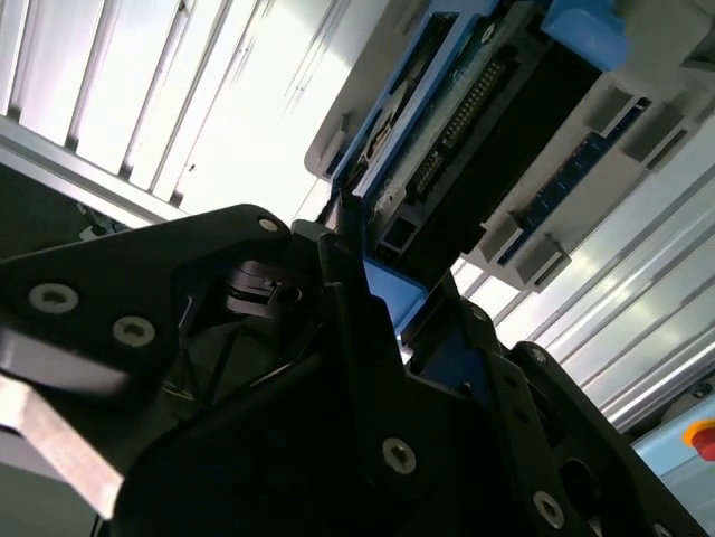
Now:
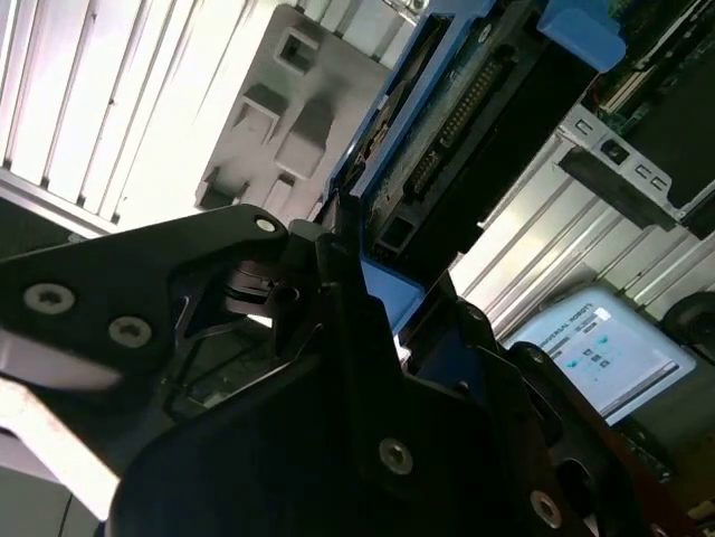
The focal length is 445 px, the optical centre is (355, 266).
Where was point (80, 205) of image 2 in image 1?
[124, 177]
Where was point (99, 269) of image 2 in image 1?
on the gripper
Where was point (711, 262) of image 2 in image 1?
out of view
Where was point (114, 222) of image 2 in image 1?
[173, 202]
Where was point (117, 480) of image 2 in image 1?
on the gripper
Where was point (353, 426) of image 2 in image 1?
on the gripper
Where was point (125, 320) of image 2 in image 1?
on the gripper
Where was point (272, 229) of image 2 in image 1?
on the gripper
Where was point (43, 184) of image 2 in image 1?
[68, 144]
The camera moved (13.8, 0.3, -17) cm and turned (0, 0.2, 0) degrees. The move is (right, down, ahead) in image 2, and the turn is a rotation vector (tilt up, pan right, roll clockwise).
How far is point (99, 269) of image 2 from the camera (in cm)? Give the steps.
Match in image 1: it moves with the camera, so can't triangulate
Estimated depth ≈ 7.4 cm
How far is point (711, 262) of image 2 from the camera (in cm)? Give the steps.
Match in image 1: out of view, so can't triangulate
Estimated depth ≈ 51.8 cm
